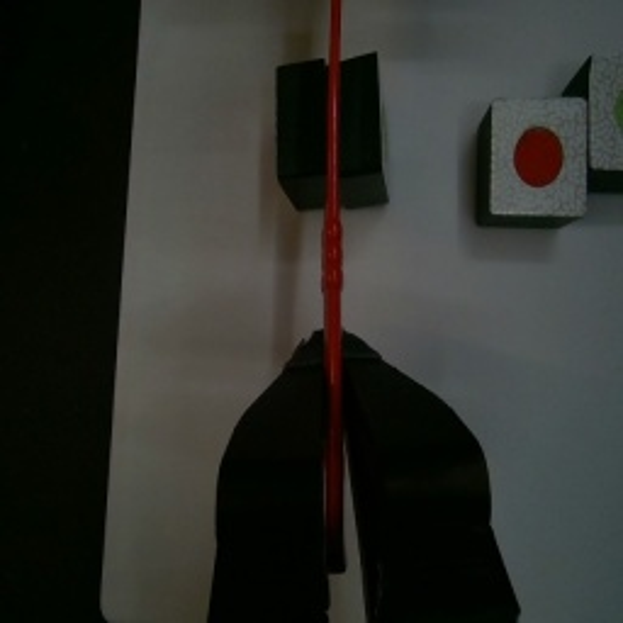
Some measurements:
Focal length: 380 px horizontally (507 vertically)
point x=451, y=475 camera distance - 7.1 cm
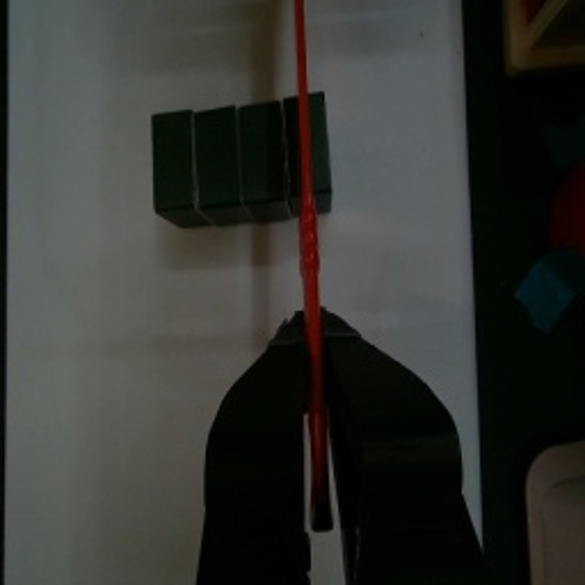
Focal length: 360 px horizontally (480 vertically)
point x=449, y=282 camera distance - 19.3 cm
